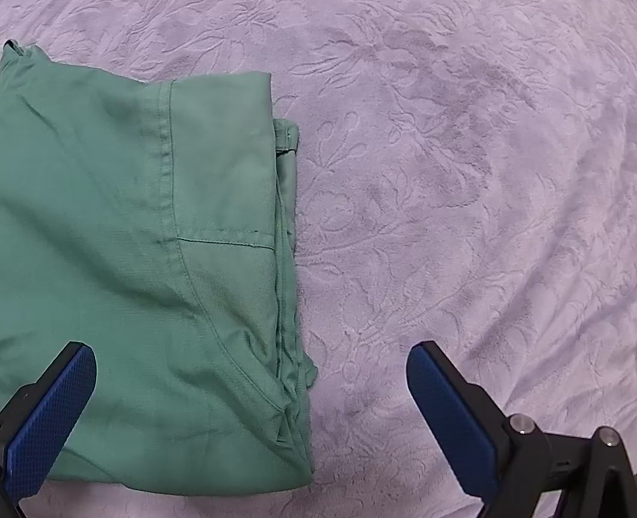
Report the depth value at the point at [474, 354].
1. 24 cm
2. 58 cm
3. 38 cm
4. 16 cm
-> 1.
What is the distance between the camera and the point at [321, 511]?
1. 6 cm
2. 3 cm
3. 21 cm
4. 11 cm
-> 3.
Is the point at [332, 502] set back farther from the camera than the point at [62, 373]?
1. No
2. Yes
-> 2.
What's the range from the camera to the point at [556, 287]?
1. 11 cm
2. 55 cm
3. 119 cm
4. 25 cm
-> 4.
In this picture, how far from the camera is the point at [478, 271]?
1. 12 cm
2. 26 cm
-> 2.
